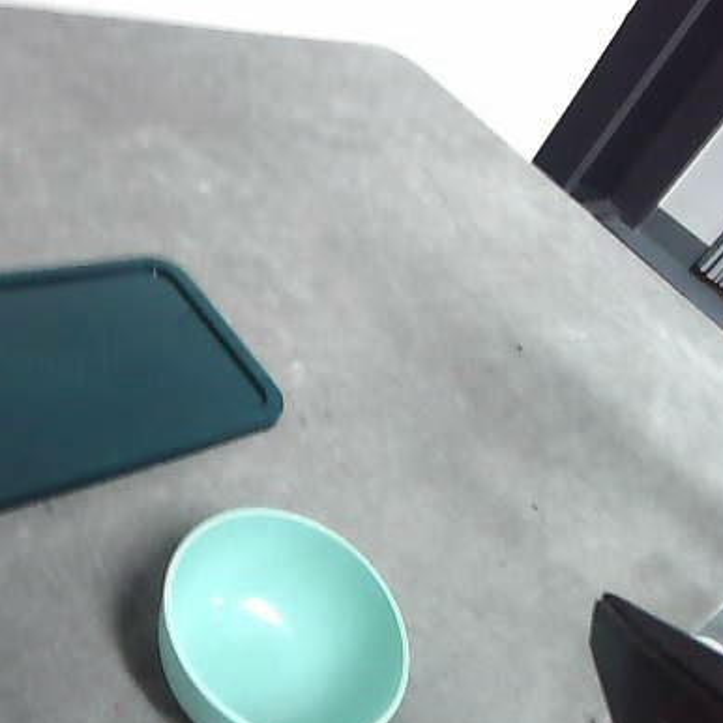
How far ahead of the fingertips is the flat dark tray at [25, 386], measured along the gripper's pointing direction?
approximately 13.9 inches
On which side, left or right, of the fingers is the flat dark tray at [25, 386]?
left
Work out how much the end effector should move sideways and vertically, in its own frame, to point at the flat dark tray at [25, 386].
left: 5.8 inches, down: 3.2 inches
